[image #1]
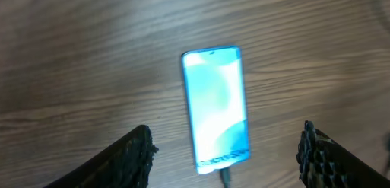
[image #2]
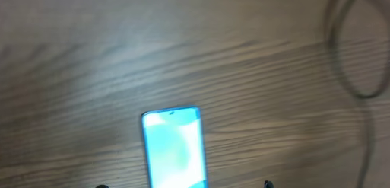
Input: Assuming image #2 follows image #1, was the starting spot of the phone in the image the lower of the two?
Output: No.
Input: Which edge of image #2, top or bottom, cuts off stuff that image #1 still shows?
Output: Bottom.
